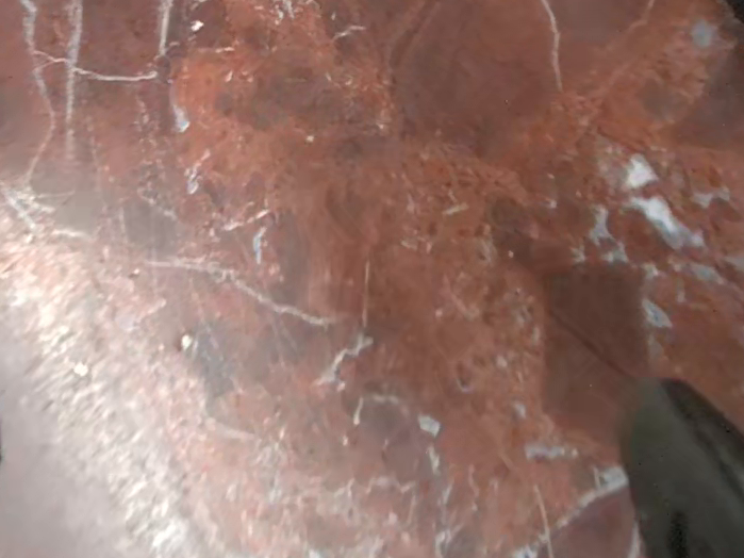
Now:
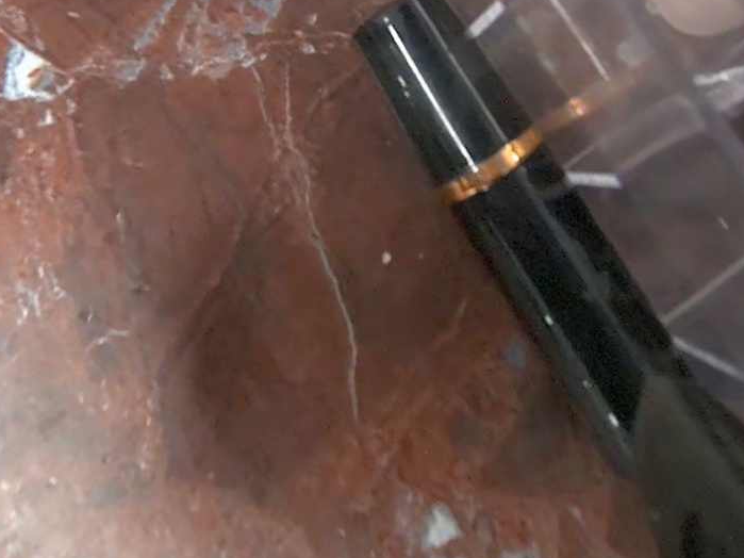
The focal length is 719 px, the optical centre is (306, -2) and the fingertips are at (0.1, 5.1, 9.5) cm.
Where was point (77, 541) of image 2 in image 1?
[330, 182]
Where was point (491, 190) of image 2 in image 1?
out of view
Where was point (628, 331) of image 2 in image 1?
out of view
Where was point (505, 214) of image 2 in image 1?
out of view
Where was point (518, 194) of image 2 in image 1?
out of view
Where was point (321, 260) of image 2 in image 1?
out of view
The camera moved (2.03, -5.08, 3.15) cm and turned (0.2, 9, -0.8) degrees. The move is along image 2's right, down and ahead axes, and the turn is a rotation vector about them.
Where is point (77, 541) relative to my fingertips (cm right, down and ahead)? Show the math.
In image 1: (330, 182)
Lens distortion: small
Corrected for the turn = (330, 182) rotated by (-0.2, -9, 0.8) degrees = (214, 186)
Disparity in y = 186 - 541 = -355 px
Pixels from centre = 186 - (-2) = 188 px
Depth = (focal length × move down - pixels from centre × move ahead) / disparity = (719 × (-5.08) - 188 × 3.15) / (-355) = (-3652.52 - 592.2) / (-355) = -4244.72 / (-355) = 12.0 cm
Right of the camera ≈ -3.8 cm
Down from the camera ≈ 8.5 cm
Offset = (right, down, depth) - fingertips = (-3.8, 8.5, 12.0) - (0.1, 5.1, 9.5) = (-3.9, 3.4, 2.5) cm
Would the fingertips close on that exact spot? no
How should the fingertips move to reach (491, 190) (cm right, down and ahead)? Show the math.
In image 1: out of view, so can't triangulate
Depth by eye ≈ 11.7 cm
Right of the camera ≈ 3.0 cm
Down from the camera ≈ 2.9 cm
Offset = (right, down, depth) - fingertips = (3.0, 2.9, 11.7) - (0.1, 5.1, 9.5) = (2.9, -2.2, 2.2) cm
Would the fingertips close on that exact spot? no
